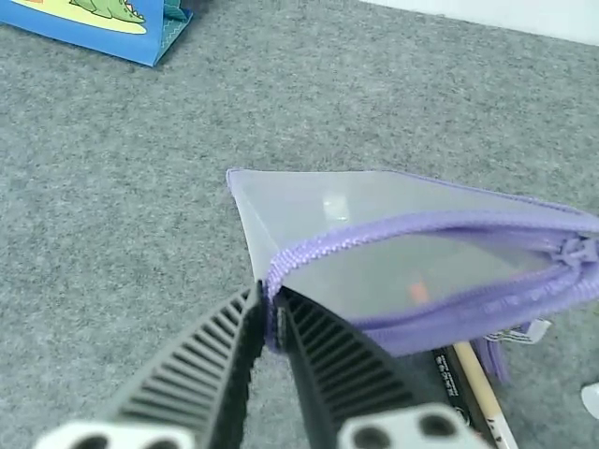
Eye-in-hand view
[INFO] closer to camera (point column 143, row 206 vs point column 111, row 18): Point column 143, row 206.
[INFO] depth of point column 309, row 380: 9 cm.
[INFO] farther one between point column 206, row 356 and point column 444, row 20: Point column 444, row 20.
